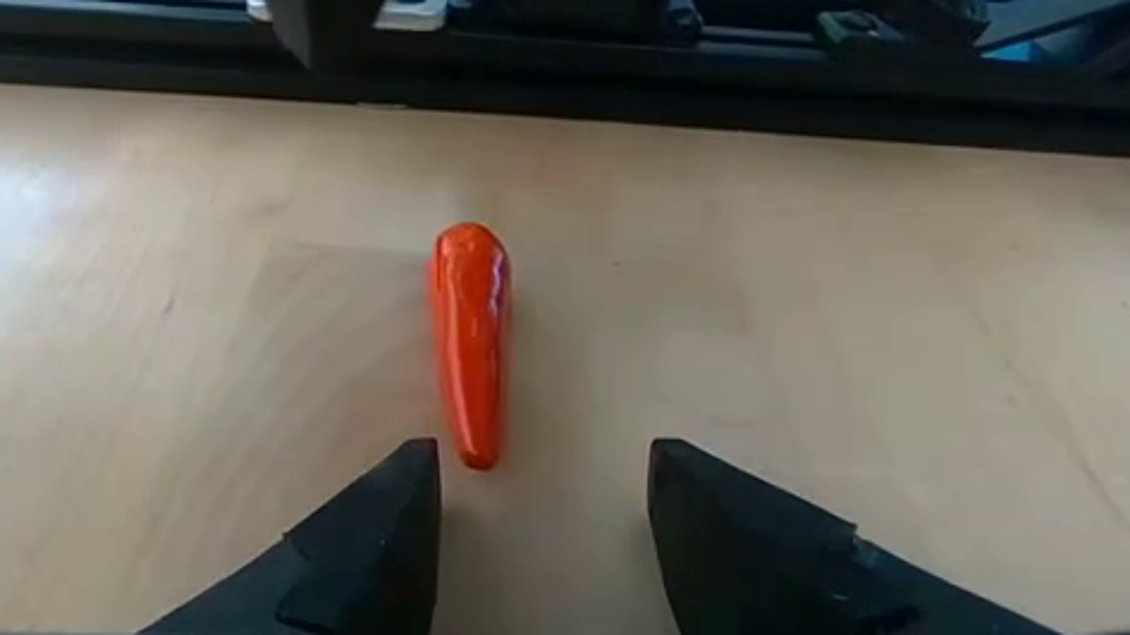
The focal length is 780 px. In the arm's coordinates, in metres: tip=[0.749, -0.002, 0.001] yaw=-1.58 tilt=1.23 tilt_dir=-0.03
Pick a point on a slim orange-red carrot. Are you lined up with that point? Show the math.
Slim orange-red carrot: at (471, 371)
Spot straight below the gripper: (548, 488)
Gap right in the picture ≈ -0.011 m
Gap up in the picture ≈ 0.004 m
Picture right, in the arm's axes = (cos(yaw), sin(yaw)) = (cos(-1.58), sin(-1.58)) = (-0.009, -1.000)
Picture up, in the arm's axes = (-sin(yaw), cos(yaw)) = (1.000, -0.009)
Move = gap right · picture right + gap up · picture up = -0.011 · (-0.009, -1.000) + 0.004 · (1.000, -0.009) = (0.004, 0.011) m
Goal = tip + move = (0.749, -0.002) + (0.004, 0.011) = (0.753, 0.009) m
Distance to move = √(0.004² + 0.011²) = 0.012 m
Lined up (within 0.02 m)? 0.012 < 0.02, so yes
